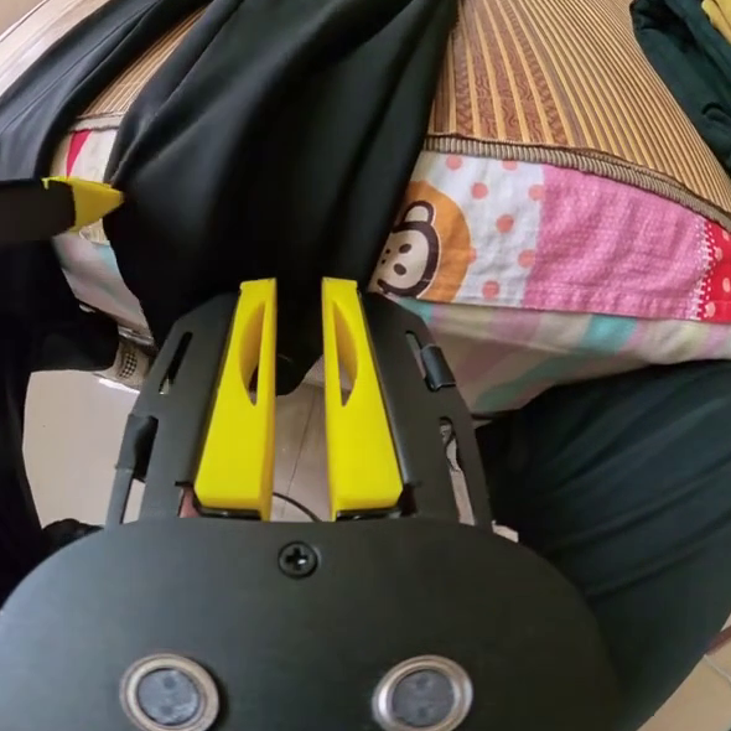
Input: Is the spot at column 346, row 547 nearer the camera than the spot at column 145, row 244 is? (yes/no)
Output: yes
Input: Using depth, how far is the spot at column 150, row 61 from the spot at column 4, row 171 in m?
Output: About 0.171 m.
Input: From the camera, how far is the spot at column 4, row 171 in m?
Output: Estimated at 0.160 m.
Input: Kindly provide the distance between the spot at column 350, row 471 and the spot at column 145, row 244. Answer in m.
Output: My estimate is 0.170 m.
